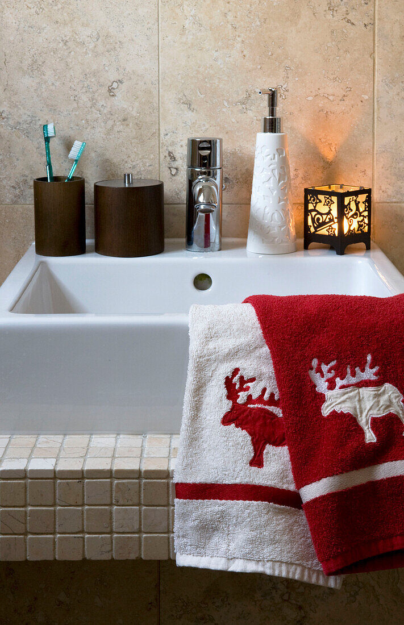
End to end, the dark brown toothbrush holder spans about 0.11 metres.
At its longest, the white soap dispenser measures roughly 0.22 metres.
A straight line from the dark brown lidded canister located at (129,217) to the white hand towel located at (237,456) would be 0.46 metres long.
